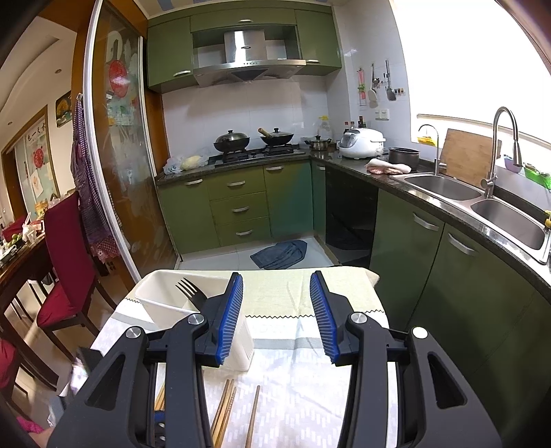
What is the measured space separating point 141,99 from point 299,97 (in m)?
1.549

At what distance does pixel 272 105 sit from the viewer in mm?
1916

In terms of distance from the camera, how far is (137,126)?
122.9cm

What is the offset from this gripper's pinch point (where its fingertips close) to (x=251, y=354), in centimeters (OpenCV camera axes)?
(-3.6, 16.5, 16.5)

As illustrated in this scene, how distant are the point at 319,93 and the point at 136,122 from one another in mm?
1812

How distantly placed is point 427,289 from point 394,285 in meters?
0.240

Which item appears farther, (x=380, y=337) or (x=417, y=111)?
(x=417, y=111)

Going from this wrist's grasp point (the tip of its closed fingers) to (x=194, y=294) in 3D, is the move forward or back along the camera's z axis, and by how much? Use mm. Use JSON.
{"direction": "forward", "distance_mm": 141}

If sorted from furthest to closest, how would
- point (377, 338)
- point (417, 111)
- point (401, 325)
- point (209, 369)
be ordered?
point (417, 111) → point (401, 325) → point (209, 369) → point (377, 338)

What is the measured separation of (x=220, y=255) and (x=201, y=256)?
18.8 cm

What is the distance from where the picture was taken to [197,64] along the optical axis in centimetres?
142.3

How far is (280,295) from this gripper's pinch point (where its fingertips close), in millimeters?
322

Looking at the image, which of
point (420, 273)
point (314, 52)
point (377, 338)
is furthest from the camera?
point (314, 52)

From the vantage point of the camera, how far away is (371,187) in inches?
37.25

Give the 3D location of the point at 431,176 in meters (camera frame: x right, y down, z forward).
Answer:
(0.840, -0.272, 0.876)

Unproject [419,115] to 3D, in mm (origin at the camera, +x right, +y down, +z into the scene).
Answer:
(983, -753, 1035)

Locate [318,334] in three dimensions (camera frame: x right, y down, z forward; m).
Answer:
(0.077, 0.185, 0.332)

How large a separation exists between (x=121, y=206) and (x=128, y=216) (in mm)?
92

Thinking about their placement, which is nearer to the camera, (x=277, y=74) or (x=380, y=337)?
(x=380, y=337)

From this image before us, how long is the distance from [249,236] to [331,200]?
31.70 inches

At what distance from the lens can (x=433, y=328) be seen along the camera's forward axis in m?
0.589

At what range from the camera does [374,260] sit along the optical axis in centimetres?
102.9

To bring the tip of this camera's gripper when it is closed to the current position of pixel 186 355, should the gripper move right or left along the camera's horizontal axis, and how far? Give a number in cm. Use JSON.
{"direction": "left", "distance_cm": 3.0}

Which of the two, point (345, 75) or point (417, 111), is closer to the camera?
point (417, 111)

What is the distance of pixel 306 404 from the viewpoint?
0.218 metres

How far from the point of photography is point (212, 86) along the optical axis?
171.4 centimetres

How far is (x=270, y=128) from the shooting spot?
79.12 inches
